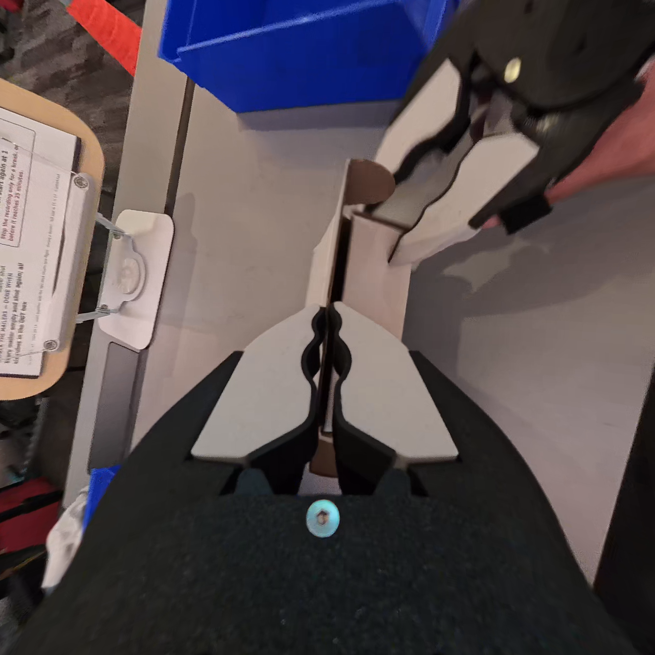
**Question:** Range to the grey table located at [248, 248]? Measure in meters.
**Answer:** 0.372 meters.

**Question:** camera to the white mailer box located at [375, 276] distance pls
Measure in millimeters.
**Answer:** 184 millimeters.

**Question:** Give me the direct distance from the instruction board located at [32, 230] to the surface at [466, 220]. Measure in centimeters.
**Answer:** 43.6 centimeters.

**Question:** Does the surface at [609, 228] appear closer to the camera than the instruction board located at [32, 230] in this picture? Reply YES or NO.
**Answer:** YES.

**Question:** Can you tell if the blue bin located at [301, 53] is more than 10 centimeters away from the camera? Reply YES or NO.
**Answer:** YES.

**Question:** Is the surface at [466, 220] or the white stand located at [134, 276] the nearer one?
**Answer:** The surface at [466, 220].

